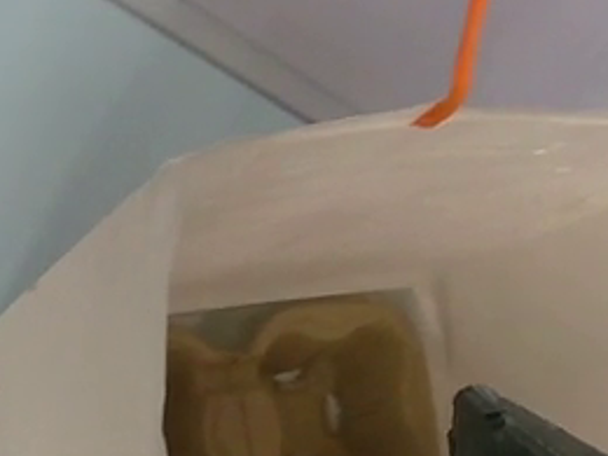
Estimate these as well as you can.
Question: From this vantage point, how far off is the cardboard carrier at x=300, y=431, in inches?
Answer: 16.6in.

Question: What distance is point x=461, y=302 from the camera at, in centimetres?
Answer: 41.4cm.

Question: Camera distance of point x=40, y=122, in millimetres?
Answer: 433mm.

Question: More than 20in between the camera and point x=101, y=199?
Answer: No.

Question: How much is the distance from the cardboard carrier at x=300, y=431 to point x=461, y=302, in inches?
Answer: 3.7in.

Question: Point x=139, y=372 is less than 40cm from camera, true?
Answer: Yes.

